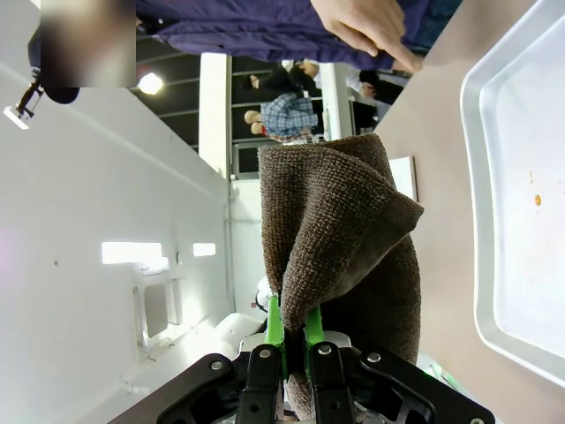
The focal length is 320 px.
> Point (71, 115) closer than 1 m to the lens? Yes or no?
No
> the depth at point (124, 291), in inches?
Approx. 97.3 in
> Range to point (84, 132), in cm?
Approx. 204.8 cm
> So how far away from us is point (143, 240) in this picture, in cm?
Approx. 291.3 cm
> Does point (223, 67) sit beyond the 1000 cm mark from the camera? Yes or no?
No
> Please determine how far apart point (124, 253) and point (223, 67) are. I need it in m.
Approx. 4.431 m
